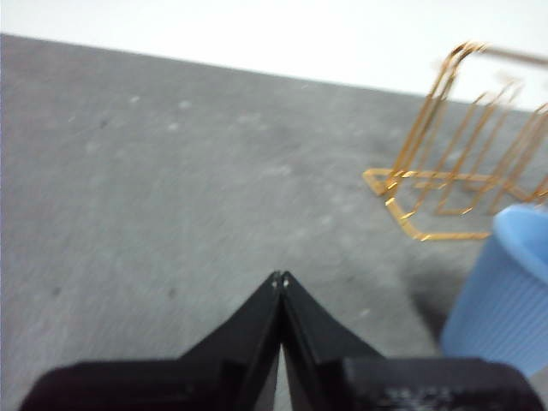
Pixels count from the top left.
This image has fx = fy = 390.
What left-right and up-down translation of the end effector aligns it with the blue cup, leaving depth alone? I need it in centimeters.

It needs 13 cm to the right and 8 cm down.

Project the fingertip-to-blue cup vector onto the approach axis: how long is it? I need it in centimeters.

8 cm or so.

